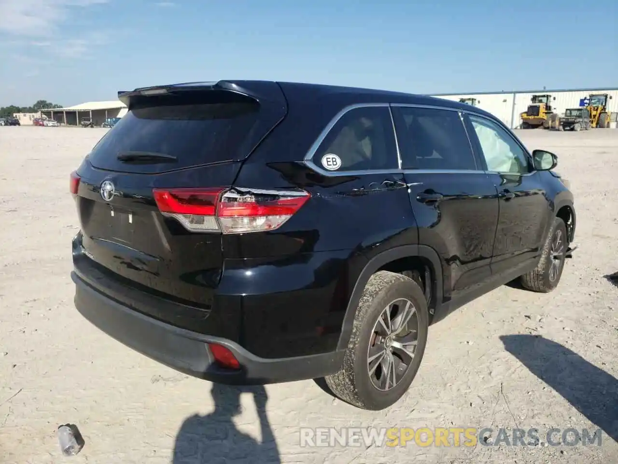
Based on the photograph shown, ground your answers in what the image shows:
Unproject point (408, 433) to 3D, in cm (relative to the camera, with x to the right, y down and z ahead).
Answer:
(57, 116, 282)

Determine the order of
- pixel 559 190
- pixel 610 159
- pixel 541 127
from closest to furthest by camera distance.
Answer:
pixel 559 190 < pixel 610 159 < pixel 541 127

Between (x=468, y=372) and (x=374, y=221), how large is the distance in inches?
59.9

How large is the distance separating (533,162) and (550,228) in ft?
2.26

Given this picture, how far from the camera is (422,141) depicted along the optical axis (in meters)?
3.31

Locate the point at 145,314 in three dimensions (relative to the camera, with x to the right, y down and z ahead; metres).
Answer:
(-0.86, 0.43, 2.55)

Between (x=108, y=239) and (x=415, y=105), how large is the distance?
217 cm

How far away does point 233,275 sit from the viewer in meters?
2.24

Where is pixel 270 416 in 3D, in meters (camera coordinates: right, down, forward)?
(-0.23, 1.10, 2.91)

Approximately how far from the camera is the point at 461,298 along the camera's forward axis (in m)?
3.58

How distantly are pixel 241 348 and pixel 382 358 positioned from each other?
1.01m

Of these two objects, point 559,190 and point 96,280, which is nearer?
point 96,280

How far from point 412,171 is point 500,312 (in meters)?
2.16

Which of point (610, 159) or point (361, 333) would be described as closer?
point (361, 333)

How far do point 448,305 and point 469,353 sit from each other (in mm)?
584

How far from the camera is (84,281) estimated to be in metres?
3.06

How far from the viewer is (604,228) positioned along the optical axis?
7688 mm

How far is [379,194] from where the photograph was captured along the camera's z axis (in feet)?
9.12

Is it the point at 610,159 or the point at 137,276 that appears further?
the point at 610,159

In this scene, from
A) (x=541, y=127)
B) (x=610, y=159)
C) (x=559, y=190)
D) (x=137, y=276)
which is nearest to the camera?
(x=137, y=276)

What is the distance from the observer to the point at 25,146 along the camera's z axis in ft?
68.2

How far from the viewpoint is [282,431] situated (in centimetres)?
278

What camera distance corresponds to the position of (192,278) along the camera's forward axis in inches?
92.4
